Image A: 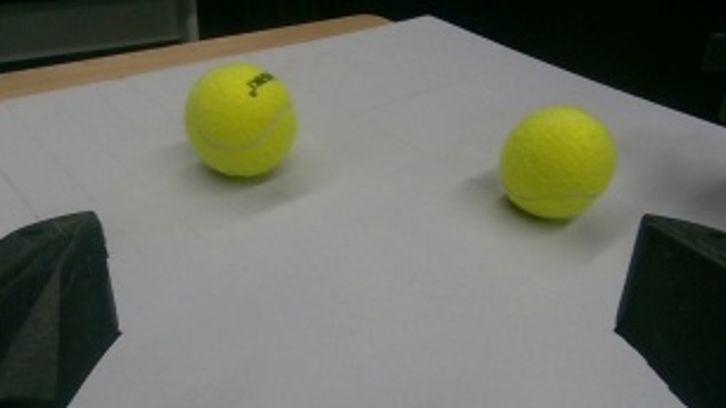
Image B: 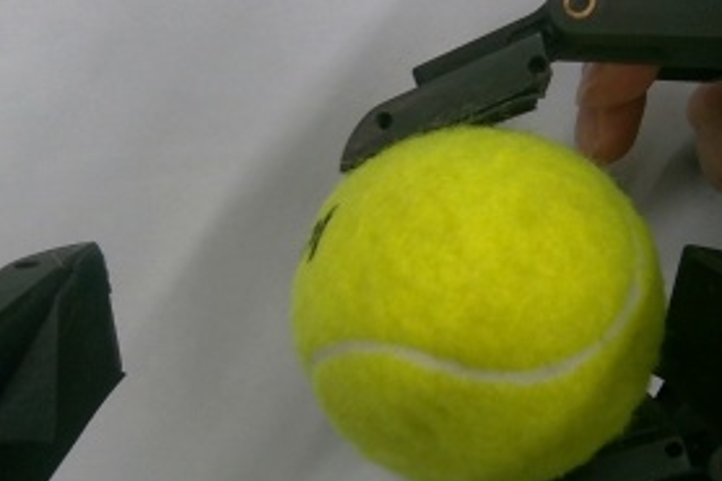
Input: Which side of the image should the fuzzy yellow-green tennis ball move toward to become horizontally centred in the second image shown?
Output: left
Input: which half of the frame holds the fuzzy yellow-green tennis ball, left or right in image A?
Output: left
